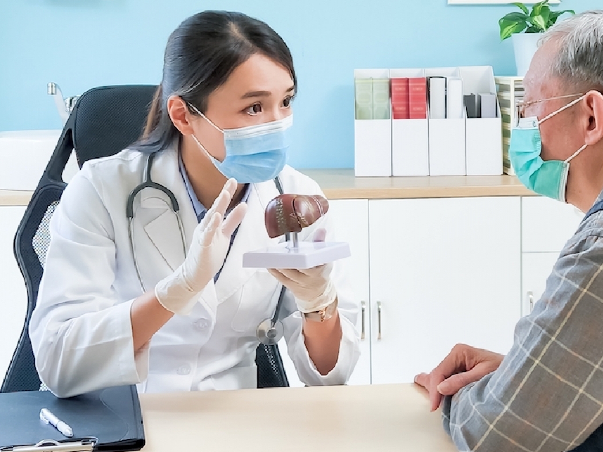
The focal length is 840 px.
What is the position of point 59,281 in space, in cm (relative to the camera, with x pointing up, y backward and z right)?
(-10, -148, -42)

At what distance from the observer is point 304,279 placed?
4.74ft

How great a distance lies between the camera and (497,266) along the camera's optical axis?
259 cm

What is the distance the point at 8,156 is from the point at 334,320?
137 cm

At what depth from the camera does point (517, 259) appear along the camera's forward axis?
8.50 feet

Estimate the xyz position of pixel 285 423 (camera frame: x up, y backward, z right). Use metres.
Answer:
(-0.29, -1.26, -0.02)

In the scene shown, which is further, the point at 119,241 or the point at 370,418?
the point at 119,241

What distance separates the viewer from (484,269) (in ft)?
8.50

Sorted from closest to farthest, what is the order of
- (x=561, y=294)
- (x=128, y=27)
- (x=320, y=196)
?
(x=561, y=294)
(x=320, y=196)
(x=128, y=27)

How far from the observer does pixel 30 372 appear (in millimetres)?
1663

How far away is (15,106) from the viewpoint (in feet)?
9.62

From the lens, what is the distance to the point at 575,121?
1281mm

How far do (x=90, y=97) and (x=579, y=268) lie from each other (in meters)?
1.08

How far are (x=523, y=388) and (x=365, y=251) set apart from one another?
149cm

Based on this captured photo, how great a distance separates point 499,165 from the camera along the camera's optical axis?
2742mm

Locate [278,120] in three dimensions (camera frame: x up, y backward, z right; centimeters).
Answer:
(20, -162, -4)

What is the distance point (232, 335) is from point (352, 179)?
46.1 inches

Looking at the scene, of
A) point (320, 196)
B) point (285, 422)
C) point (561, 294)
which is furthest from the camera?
point (320, 196)

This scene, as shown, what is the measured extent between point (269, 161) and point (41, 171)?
113 centimetres

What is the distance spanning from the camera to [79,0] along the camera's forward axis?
2886 mm

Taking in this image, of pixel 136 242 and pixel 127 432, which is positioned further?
pixel 136 242

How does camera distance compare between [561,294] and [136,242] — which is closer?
[561,294]

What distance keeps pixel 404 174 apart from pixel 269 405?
1.54 meters
